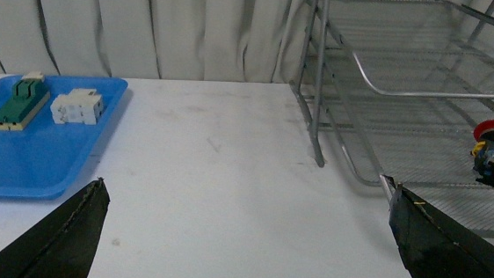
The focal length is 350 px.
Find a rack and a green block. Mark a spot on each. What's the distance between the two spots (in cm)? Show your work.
Rack: at (318, 69), depth ≈ 54.1 cm
Green block: at (18, 106), depth ≈ 58.7 cm
Offset in the image plane ≈ 49.3 cm
Depth offset = 58.7 − 54.1 = 4.6 cm
Total distance = √(offset in the image plane² + depth offset²) = √(49.3² + 4.6²) = 49.5 cm
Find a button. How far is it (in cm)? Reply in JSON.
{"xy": [483, 130], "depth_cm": 39.8}
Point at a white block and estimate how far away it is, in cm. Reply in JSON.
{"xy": [76, 107], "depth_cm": 57.6}
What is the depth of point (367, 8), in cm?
64.6
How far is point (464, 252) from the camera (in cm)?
7.3
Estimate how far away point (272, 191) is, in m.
0.474
